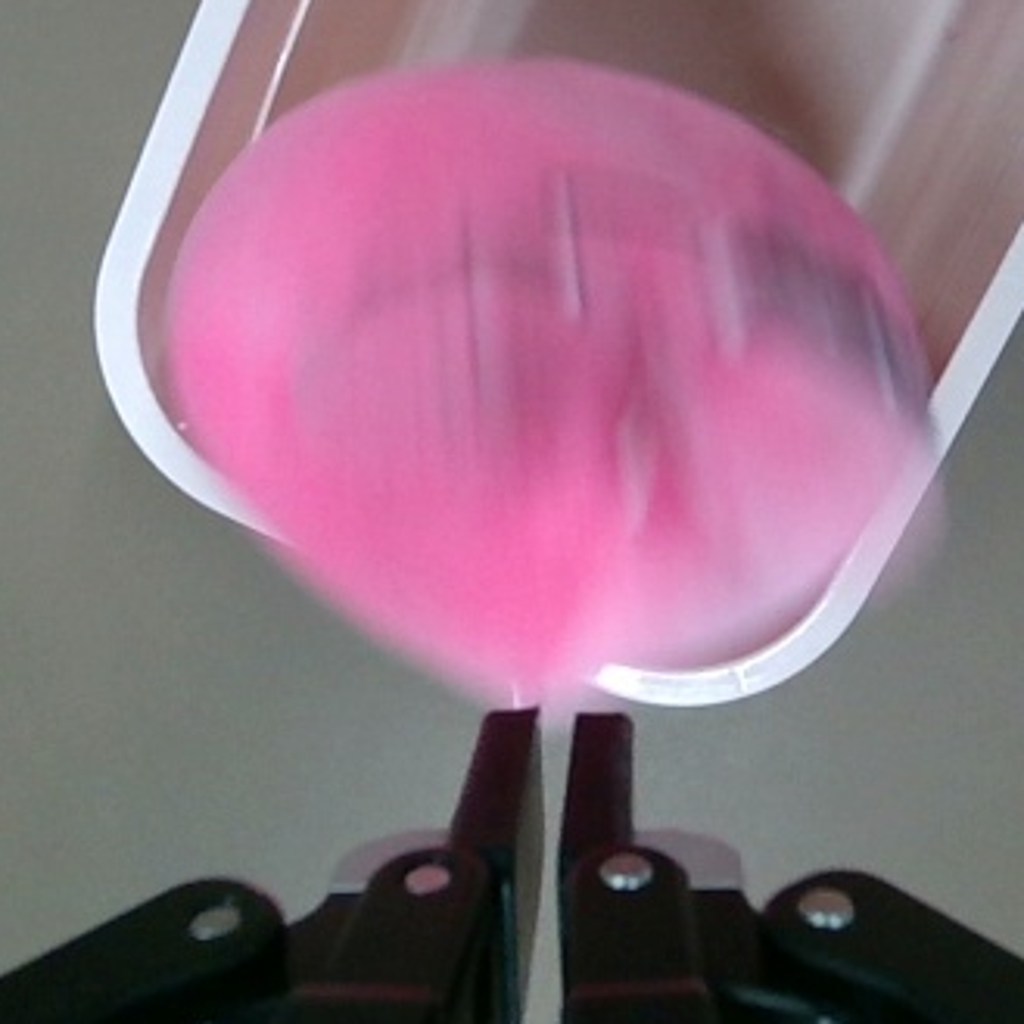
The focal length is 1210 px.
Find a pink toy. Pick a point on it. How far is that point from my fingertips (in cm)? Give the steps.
Where the fingertips would meet: pixel (557, 779), depth ≈ 16.4 cm
Pink toy: pixel (549, 365), depth ≈ 20.1 cm
Ahead = object depth - fingertip depth = 20.1 - 16.4 = 3.7 cm
Right of the fingertips ≈ -0.4 cm
Down from the fingertips ≈ -5.6 cm
Straight-line distance = √(ahead² + right² + down²) = √(3.7² + (-0.4)² + (-5.6)²) = 6.7 cm
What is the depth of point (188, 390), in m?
0.220
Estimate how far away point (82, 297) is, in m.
0.479
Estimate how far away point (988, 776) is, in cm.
50.1
